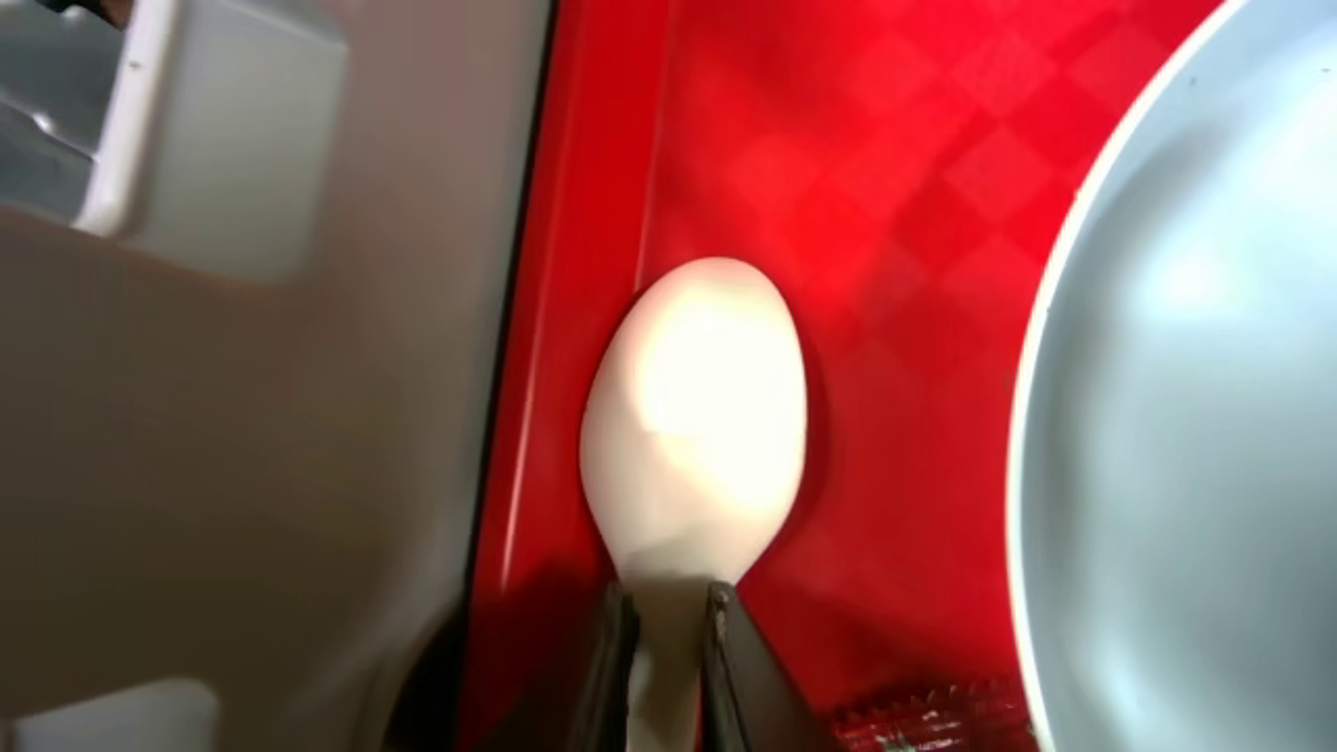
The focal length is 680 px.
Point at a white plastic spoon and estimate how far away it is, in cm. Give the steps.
Pixel: (694, 431)
Endpoints: (590, 505), (790, 505)
Span in the image = 790 − 590 = 200 px
Real span ≈ 2.9 cm
Distance from the camera = focal length × real span / span in the image = 680 × 2.9 / 200 = 9.9 cm
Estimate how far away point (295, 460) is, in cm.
7.1
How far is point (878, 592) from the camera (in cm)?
9.8
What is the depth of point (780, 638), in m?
0.099
